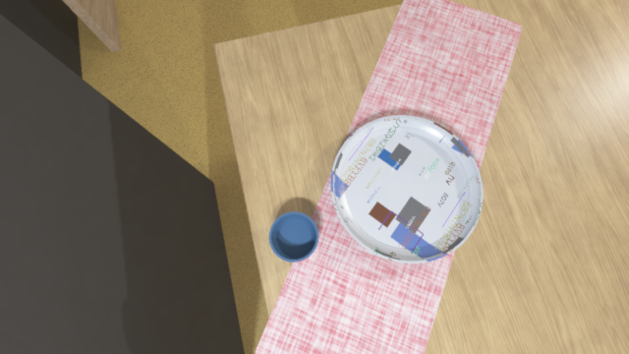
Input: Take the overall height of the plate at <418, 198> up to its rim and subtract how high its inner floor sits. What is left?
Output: 1.7 cm
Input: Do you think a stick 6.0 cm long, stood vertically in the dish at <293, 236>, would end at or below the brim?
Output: No
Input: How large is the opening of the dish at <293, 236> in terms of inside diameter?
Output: 6.6 cm
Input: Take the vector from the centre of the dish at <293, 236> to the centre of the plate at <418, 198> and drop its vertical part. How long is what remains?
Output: 19.1 cm
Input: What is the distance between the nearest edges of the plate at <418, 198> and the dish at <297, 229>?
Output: 3.7 cm
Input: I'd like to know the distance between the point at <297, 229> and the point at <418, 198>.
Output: 19.9 cm
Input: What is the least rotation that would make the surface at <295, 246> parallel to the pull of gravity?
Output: 90°
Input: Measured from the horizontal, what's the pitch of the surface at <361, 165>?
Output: 0°
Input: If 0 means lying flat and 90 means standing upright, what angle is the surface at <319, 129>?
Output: 0°
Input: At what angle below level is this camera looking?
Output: 75°
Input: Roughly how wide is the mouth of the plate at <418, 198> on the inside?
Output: 23.0 cm
